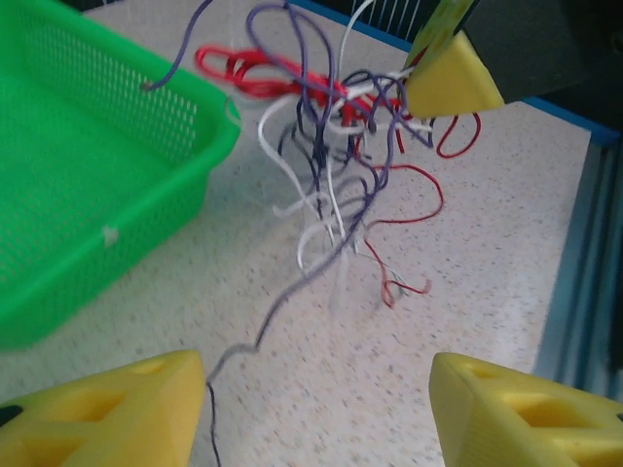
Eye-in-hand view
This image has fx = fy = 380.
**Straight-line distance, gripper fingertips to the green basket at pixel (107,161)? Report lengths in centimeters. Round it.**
36 cm

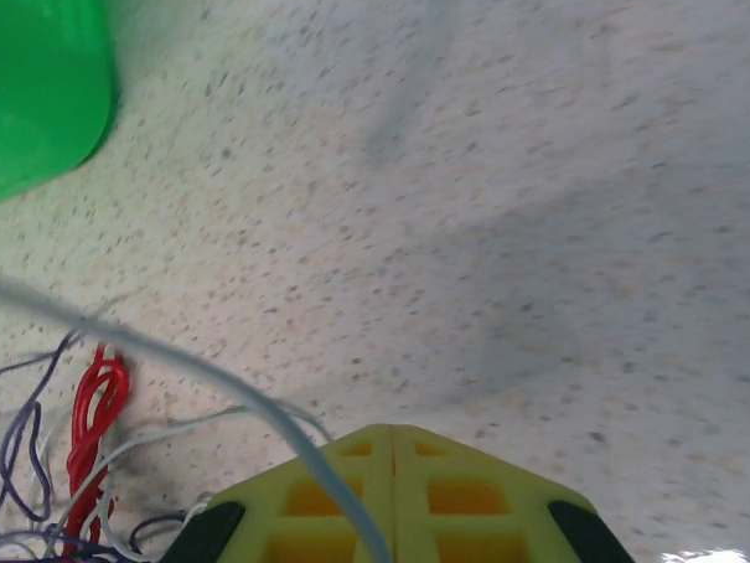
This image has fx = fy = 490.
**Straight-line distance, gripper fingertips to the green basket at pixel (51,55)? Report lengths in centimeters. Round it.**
19 cm

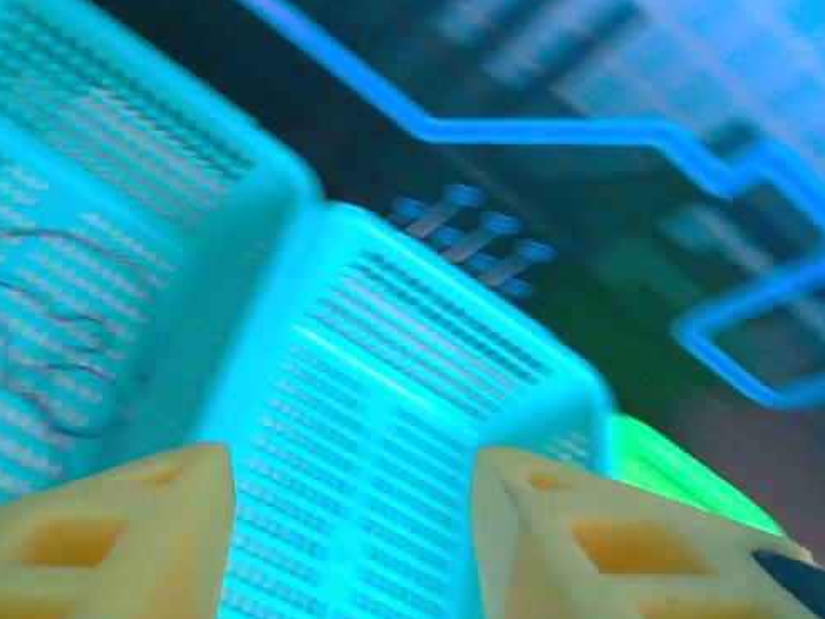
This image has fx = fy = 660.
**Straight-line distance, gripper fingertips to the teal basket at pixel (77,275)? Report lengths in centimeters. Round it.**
36 cm

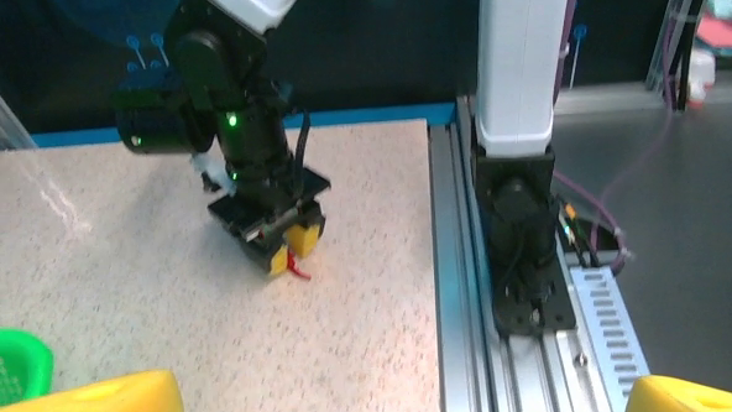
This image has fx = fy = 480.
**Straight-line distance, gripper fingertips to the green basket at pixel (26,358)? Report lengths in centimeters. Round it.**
38 cm

